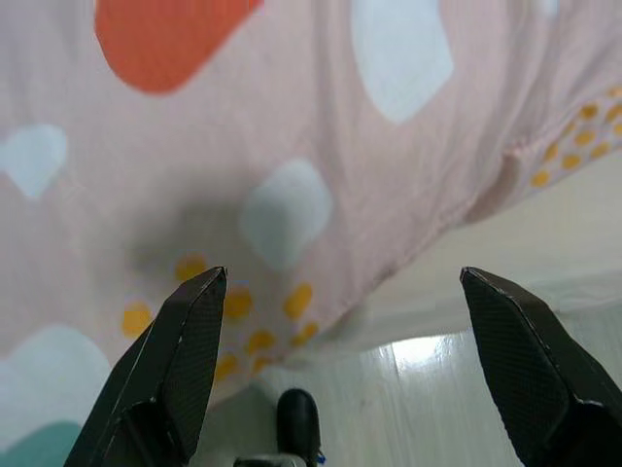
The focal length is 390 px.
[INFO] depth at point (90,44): 5.4 inches
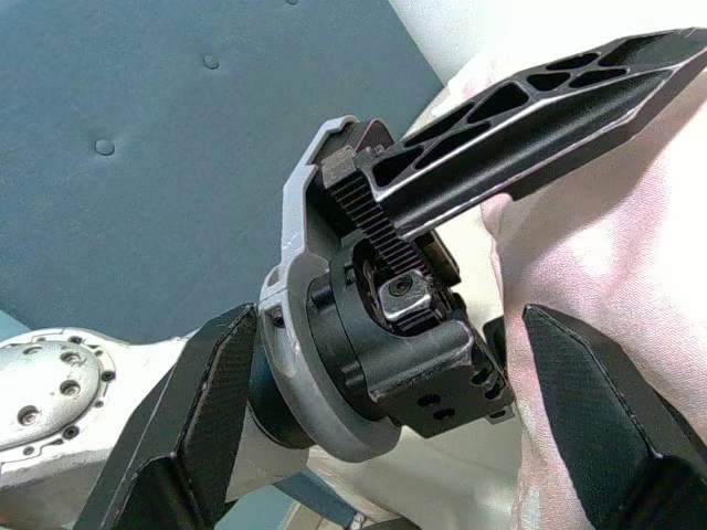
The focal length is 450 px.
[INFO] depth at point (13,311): 19.9 inches
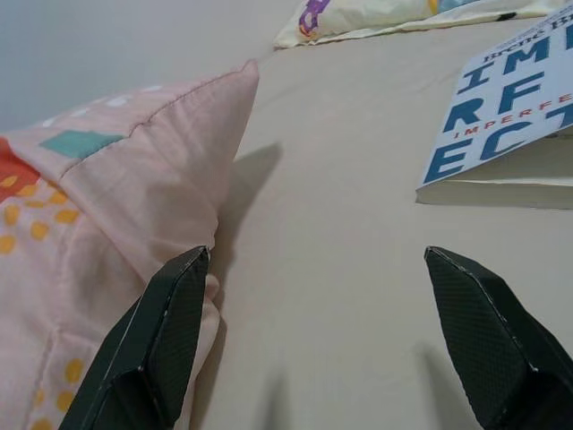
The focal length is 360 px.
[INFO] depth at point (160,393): 2.8 inches
